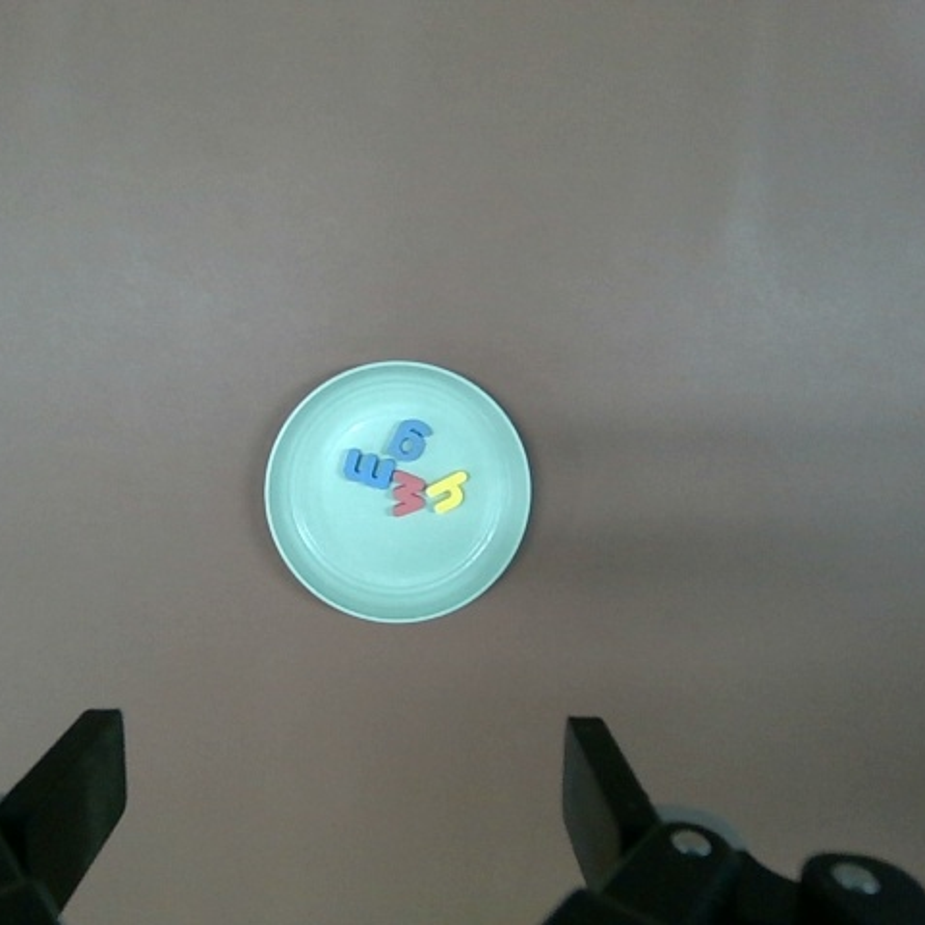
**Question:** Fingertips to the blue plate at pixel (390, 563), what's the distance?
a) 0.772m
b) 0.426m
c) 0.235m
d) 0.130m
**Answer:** b) 0.426m

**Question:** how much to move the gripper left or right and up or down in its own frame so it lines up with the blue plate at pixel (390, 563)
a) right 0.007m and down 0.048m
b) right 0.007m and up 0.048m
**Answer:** a) right 0.007m and down 0.048m

